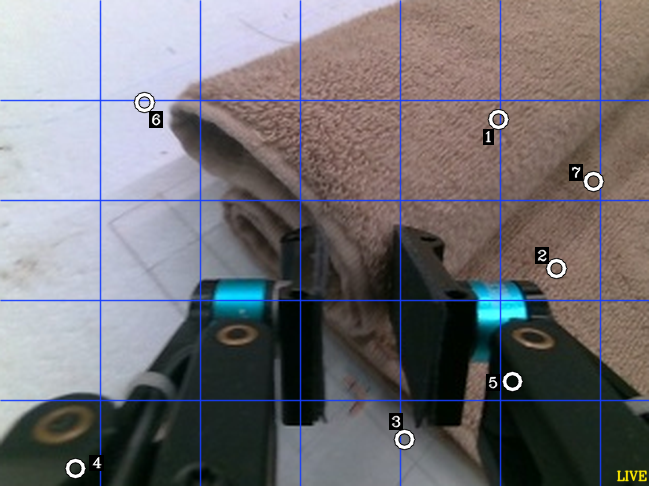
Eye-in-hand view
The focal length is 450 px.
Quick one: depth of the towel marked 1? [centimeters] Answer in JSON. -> {"value_cm": 13.1}
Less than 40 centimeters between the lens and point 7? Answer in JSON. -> {"value": true}
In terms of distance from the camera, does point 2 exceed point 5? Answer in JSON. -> {"value": true}
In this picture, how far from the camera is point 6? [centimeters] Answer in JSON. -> {"value_cm": 18.4}
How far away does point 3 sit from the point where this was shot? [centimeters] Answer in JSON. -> {"value_cm": 12.4}
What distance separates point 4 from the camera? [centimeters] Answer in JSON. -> {"value_cm": 4.9}
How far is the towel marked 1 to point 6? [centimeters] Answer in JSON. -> {"value_cm": 13.7}
